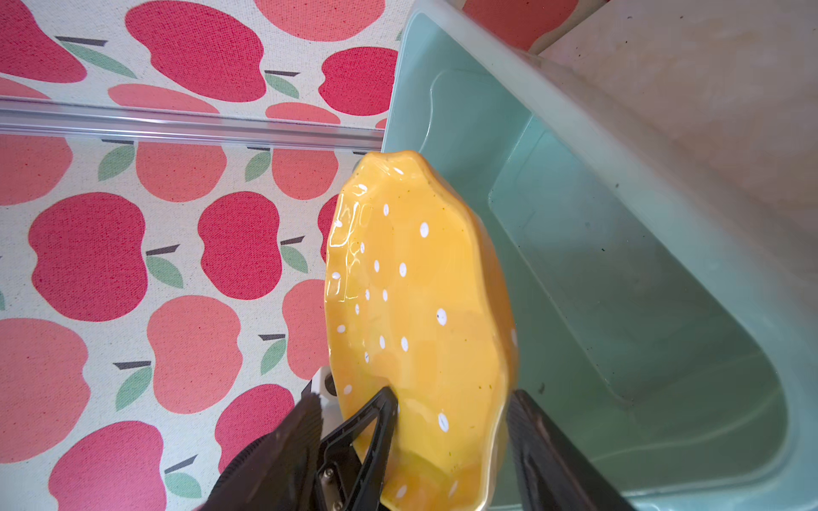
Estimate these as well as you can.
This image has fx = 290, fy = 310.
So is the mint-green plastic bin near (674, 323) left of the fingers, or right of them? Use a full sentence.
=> For alignment with the mint-green plastic bin, the direction of travel is right.
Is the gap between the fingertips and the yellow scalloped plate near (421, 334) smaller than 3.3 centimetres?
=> nope
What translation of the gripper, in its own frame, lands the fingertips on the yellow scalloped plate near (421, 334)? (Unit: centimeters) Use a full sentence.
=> Using the gripper's own axes, the move from the fingertips to the yellow scalloped plate near (421, 334) is 0.6 centimetres right, 2.7 centimetres down and 6.0 centimetres forward.
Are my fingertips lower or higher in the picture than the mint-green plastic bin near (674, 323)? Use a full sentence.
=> The fingertips are lower in the picture.
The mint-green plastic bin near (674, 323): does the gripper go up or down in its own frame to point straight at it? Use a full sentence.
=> For pointing at the mint-green plastic bin near (674, 323), the required vertical shift in the end effector's frame is down.
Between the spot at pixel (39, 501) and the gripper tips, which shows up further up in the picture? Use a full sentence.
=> The gripper tips are further up in the picture.
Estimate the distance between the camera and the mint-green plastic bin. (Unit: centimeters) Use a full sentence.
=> From where the picture was taken, the mint-green plastic bin is about 25.2 centimetres away.
